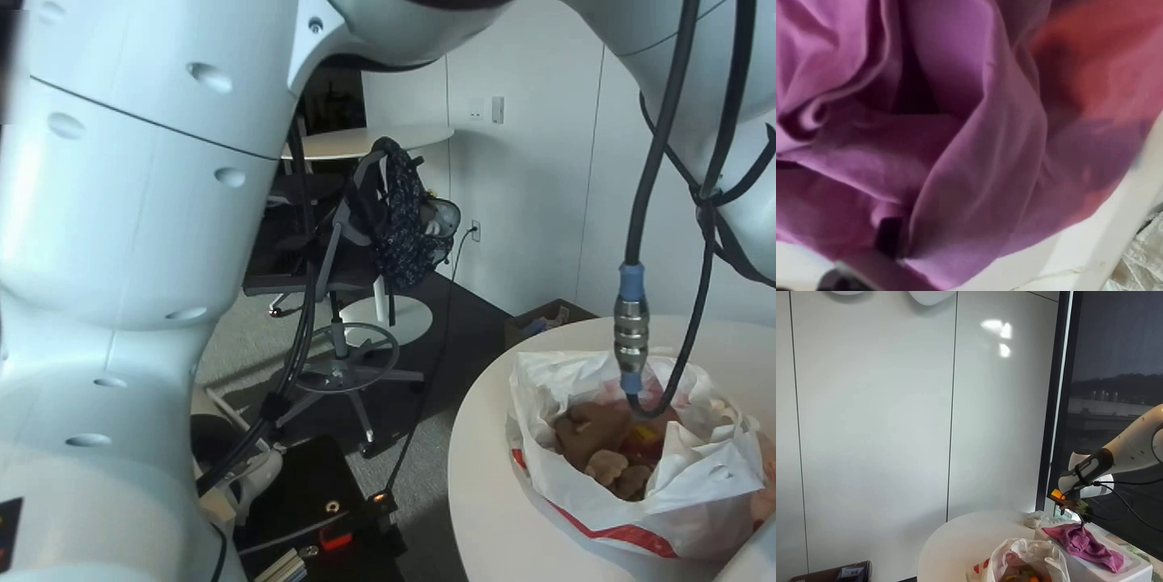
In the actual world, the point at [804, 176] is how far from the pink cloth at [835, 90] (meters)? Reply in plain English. Close to 0.04 m.
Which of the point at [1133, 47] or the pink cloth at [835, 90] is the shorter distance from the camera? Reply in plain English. The pink cloth at [835, 90], by the look of it.
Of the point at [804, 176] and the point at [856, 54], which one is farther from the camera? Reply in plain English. Probably the point at [804, 176].
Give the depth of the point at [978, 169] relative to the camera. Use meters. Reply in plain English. The point at [978, 169] sits about 0.15 m away.
